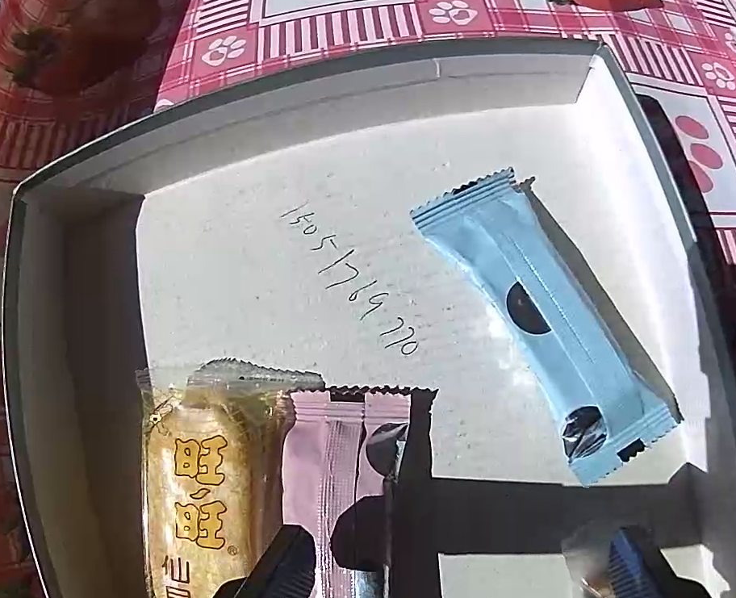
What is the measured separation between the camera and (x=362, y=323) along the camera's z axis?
0.154m

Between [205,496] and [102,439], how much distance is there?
52 millimetres

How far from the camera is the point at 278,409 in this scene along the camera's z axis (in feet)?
0.463

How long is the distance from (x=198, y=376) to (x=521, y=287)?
10.3cm

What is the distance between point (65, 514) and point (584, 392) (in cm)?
16.7

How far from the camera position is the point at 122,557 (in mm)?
140

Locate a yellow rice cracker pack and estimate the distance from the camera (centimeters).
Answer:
(195, 492), 13.0 centimeters

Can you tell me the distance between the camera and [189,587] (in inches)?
4.86

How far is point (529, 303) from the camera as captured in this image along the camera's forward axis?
0.137 meters

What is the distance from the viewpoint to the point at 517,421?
0.142 metres

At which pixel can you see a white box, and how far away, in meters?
(70, 371), 0.158 meters

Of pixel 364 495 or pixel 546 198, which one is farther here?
pixel 546 198

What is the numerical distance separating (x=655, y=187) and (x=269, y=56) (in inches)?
6.15

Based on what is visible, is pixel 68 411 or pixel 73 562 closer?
pixel 73 562

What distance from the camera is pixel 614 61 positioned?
140 millimetres

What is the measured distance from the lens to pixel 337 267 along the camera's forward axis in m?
0.160

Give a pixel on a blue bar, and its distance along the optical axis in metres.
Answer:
[546, 331], 0.134 metres

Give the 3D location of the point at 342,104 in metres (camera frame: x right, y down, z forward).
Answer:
(-0.011, -0.066, 0.161)

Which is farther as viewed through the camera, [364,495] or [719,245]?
[719,245]

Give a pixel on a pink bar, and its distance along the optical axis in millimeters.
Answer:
[329, 517], 127 millimeters

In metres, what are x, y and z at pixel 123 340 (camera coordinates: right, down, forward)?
(-0.087, 0.010, 0.160)
